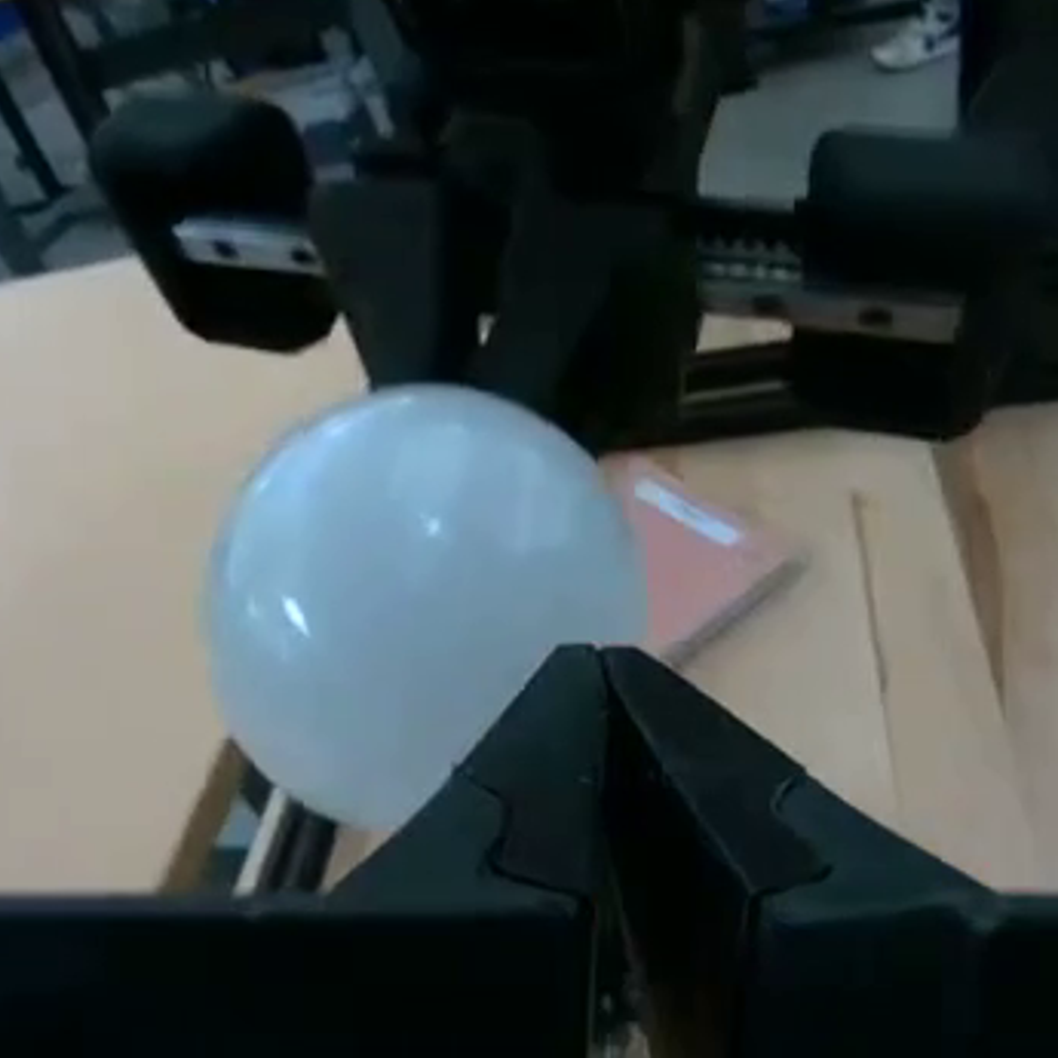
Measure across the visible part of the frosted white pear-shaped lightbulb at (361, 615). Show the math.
True size ≈ 5.9 cm
Endpoints: (227, 718), (580, 448)
Size in pixels = sqrt((580 - 227)^2 + (718 - 448)^2) = 444 px
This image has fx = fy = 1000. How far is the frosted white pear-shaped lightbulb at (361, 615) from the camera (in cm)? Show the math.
Distance = focal length * true size / size in pixels = 1000 * 5.9 / 444 = 13.3 cm
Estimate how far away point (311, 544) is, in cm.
12.3
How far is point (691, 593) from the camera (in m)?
0.491
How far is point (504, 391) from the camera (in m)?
0.176
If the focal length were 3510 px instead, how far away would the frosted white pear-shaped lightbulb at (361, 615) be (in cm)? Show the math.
Distance = focal length * true size / size in pixels = 3510 * 5.9 / 444 = 46.6 cm
